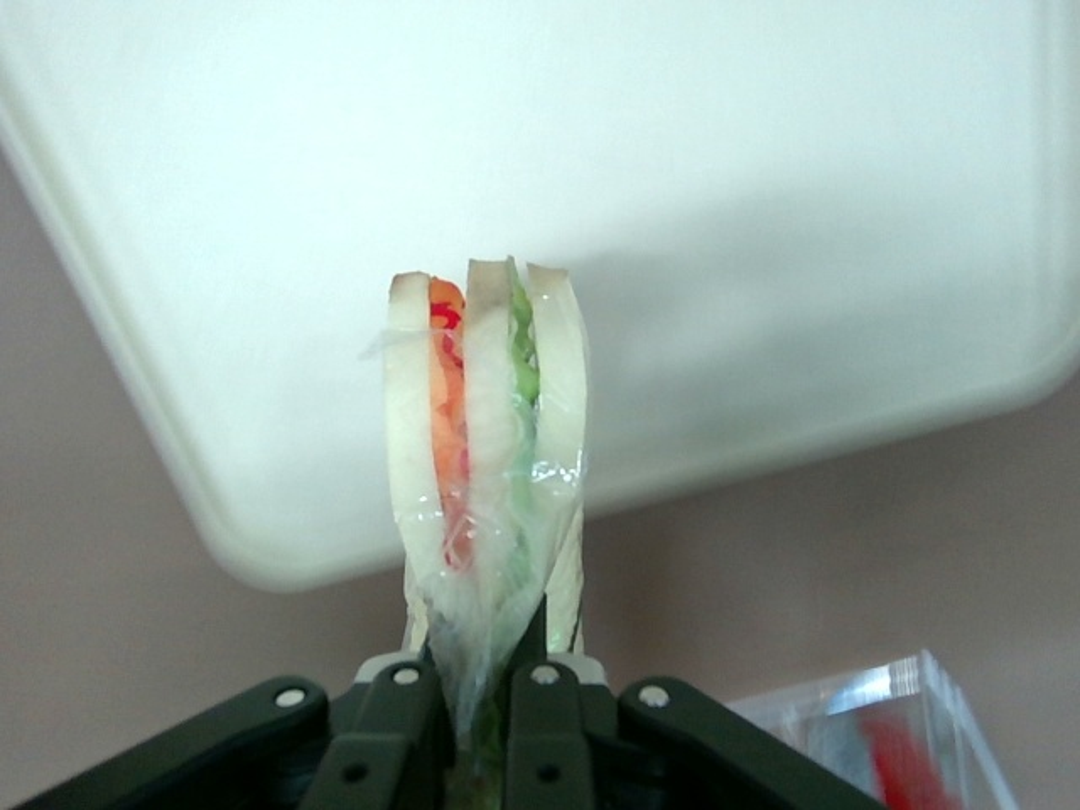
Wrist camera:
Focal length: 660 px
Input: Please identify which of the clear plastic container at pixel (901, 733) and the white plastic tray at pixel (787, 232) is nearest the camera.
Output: the white plastic tray
